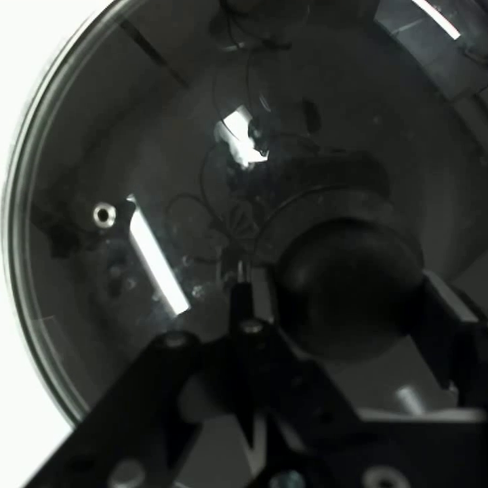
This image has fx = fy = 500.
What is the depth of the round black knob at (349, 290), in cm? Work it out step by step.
Physical size: about 4.6 cm
Edges: (349, 219), (349, 362)
Apparent size = 362 - 219 = 143 px
Distance = focal length * physical size / apparent size = 500 * 4.6 / 143 = 16.1 cm
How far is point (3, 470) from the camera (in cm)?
35.7
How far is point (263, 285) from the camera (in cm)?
15.3
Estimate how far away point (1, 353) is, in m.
0.337
